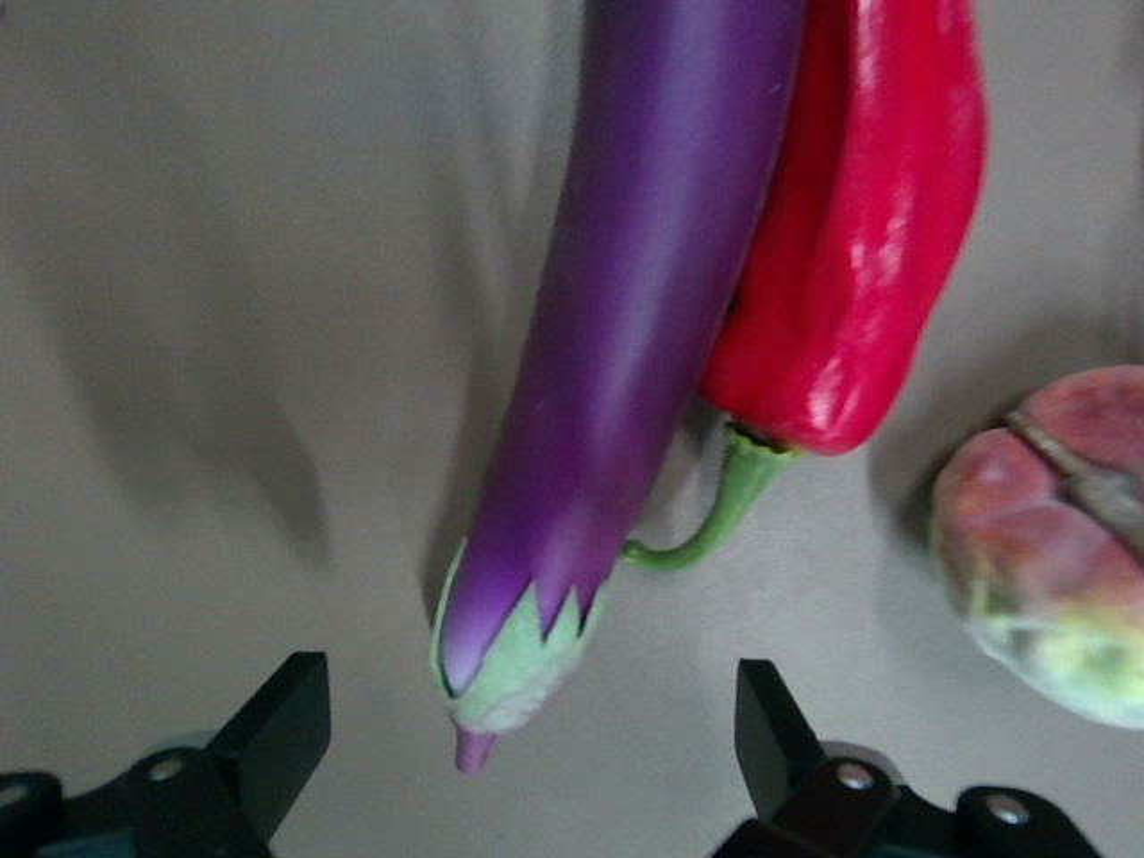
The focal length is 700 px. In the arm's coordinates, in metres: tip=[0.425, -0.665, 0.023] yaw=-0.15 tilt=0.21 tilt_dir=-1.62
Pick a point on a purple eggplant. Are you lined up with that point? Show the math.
Purple eggplant: at (685, 79)
Going straight down, the gripper lands at: (534, 698)
Offset right in the picture ≈ 0.033 m
Offset up in the picture ≈ 0.132 m
Picture right, in the arm's axes = (cos(yaw), sin(yaw)) = (cos(-0.15), sin(-0.15)) = (0.989, -0.149)
Picture up, in the arm's axes = (-sin(yaw), cos(yaw)) = (0.149, 0.989)
Move = offset right × picture right + offset up × picture up = 0.033 × (0.989, -0.149) + 0.132 × (0.149, 0.989) = (0.052, 0.126) m
Target = tip + move = (0.425, -0.665) + (0.052, 0.126) = (0.477, -0.539) m
Length of the move = √(0.052² + 0.126²) = 0.136 m
Lined up (within 0.02 m)? 0.136 ≥ 0.02, so no
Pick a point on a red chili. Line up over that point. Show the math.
Red chili: at (876, 186)
Going straight down, the gripper lands at: (534, 698)
Offset right in the picture ≈ 0.065 m
Offset up in the picture ≈ 0.113 m
Picture right, in the arm's axes = (cos(yaw), sin(yaw)) = (cos(-0.15), sin(-0.15)) = (0.989, -0.149)
Picture up, in the arm's axes = (-sin(yaw), cos(yaw)) = (0.149, 0.989)
Move = offset right × picture right + offset up × picture up = 0.065 × (0.989, -0.149) + 0.113 × (0.149, 0.989) = (0.081, 0.102) m
Target = tip + move = (0.425, -0.665) + (0.081, 0.102) = (0.506, -0.563) m
Length of the move = √(0.081² + 0.102²) = 0.130 m
Lined up to begin with (within 0.02 m)? 0.130 ≥ 0.02, so no
